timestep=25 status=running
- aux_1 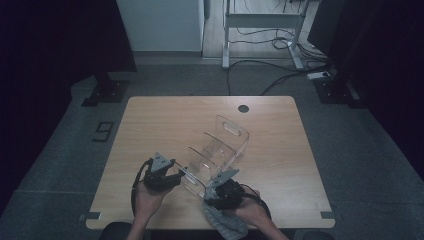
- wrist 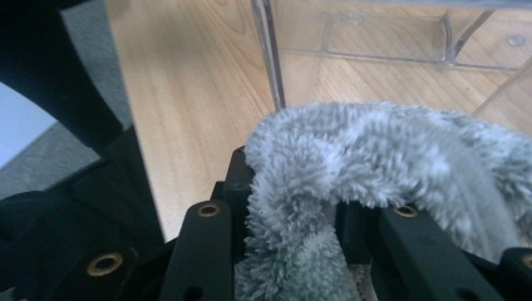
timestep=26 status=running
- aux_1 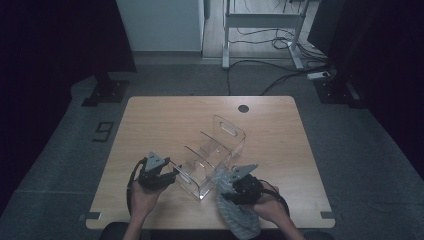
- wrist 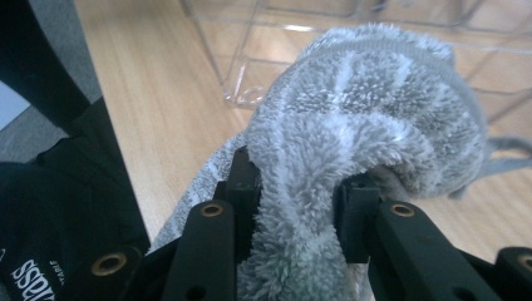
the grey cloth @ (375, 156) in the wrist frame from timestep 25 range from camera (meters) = 0.082
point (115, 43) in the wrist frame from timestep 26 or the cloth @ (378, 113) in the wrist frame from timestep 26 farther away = point (115, 43) in the wrist frame from timestep 26
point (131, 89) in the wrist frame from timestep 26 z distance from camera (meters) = 0.215
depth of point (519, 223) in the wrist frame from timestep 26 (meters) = 0.155
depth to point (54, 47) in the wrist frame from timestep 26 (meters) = 1.091
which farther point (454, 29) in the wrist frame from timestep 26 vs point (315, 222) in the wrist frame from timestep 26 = point (454, 29) in the wrist frame from timestep 26
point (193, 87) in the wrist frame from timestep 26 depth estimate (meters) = 0.211
